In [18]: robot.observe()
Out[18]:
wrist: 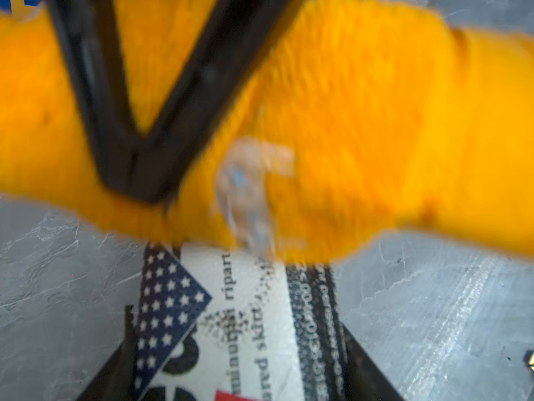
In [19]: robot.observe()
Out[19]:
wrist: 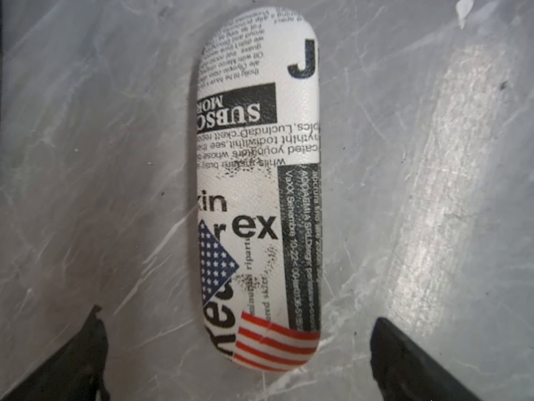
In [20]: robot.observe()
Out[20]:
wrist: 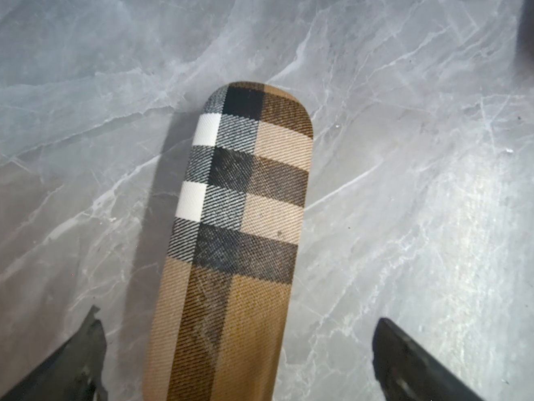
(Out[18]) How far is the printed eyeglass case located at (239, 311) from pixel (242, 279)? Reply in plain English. ~7 mm
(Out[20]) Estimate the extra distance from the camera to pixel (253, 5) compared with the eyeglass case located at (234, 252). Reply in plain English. Pixel (253, 5) is 55 mm farther back.
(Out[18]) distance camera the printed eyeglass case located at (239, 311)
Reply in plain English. Depth: 71 mm.
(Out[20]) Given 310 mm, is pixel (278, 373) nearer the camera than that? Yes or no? Yes.
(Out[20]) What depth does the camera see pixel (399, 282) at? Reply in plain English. 155 mm or so.
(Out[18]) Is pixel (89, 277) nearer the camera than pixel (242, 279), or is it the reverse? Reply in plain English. Pixel (242, 279) is nearer.
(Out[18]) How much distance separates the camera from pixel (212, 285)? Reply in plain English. Looks like 73 mm.
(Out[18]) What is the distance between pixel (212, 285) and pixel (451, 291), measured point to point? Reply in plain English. Roughly 216 mm in a straight line.
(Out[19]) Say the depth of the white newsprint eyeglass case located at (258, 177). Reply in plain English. 117 mm or so.
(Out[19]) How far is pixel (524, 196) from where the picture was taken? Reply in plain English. The camera is 144 mm from pixel (524, 196).
